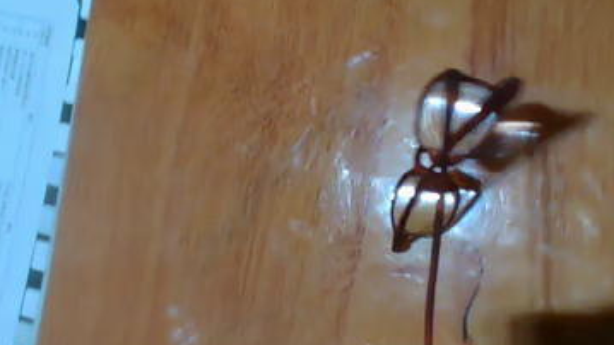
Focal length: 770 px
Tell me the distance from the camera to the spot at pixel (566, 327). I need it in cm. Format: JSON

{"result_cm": 32.9}

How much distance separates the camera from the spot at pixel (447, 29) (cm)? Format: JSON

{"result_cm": 34.7}

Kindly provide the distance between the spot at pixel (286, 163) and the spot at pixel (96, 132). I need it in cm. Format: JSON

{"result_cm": 10.5}

